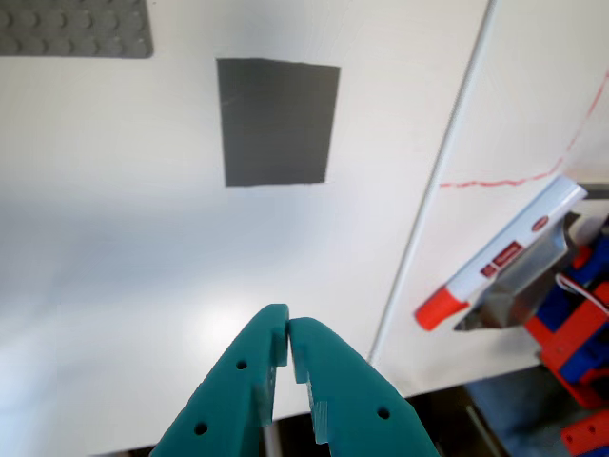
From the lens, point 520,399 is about 46.6 centimeters away.
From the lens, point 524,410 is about 46.2 centimeters away.
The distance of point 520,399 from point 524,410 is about 1.5 centimeters.
